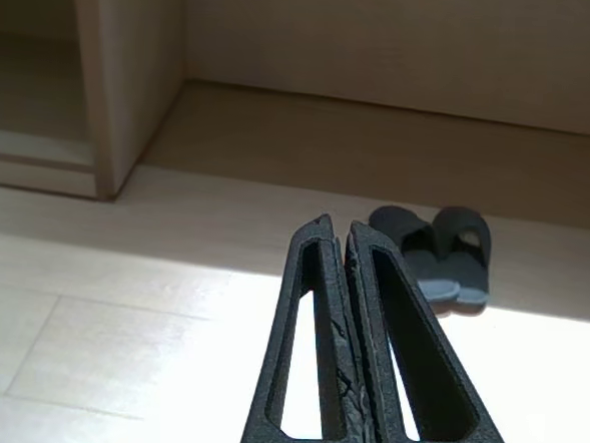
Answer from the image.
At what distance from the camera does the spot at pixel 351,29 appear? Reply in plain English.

It's 4.9 feet away.

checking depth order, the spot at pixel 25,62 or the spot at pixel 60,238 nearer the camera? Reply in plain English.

The spot at pixel 60,238, it seems.

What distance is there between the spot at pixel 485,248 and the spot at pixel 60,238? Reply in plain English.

Just about 2.5 feet.

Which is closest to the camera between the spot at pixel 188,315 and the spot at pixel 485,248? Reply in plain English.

It looks like the spot at pixel 188,315 is nearer.

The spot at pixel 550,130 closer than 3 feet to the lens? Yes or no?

no

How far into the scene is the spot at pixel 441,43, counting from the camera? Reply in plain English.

Roughly 4.9 feet from the viewpoint.

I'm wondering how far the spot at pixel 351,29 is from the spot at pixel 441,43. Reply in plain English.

I get 0.7 feet.

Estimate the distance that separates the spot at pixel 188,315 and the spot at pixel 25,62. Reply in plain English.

Close to 2.6 feet.

